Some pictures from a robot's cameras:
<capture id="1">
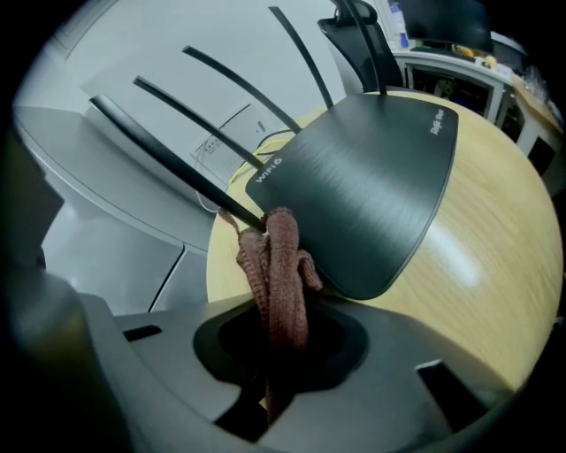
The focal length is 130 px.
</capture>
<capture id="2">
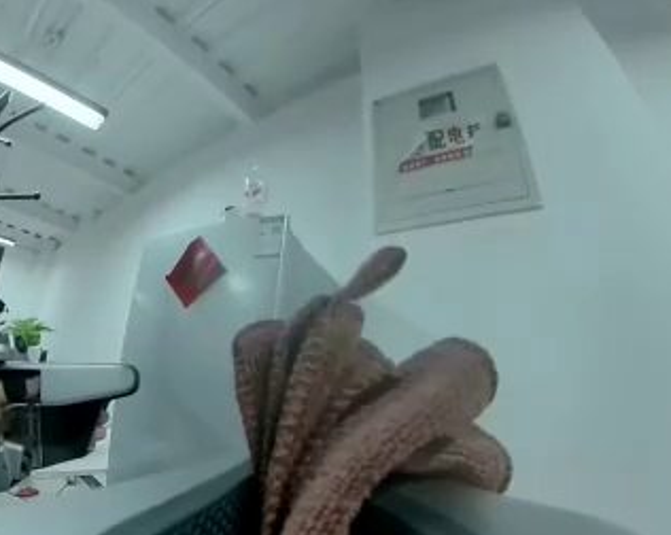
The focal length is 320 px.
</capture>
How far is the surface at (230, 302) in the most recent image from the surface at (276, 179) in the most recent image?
approx 41.3 inches
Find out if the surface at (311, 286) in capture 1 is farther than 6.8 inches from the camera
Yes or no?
no
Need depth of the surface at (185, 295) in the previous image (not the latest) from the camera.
Depth: 15.9 inches.
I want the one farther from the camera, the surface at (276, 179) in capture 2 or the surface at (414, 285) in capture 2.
The surface at (276, 179) in capture 2 is the farther one.
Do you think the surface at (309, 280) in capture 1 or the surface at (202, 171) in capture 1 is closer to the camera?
The surface at (309, 280) in capture 1 is closer to the camera.
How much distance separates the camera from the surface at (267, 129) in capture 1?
The depth is 18.6 inches.
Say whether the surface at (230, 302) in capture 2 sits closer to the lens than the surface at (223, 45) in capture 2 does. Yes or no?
yes
